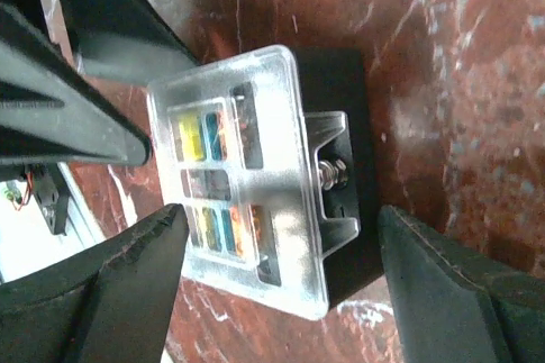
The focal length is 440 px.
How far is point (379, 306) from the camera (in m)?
0.112
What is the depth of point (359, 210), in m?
0.140
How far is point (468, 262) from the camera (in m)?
0.092
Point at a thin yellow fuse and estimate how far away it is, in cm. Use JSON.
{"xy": [188, 124], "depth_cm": 15.9}
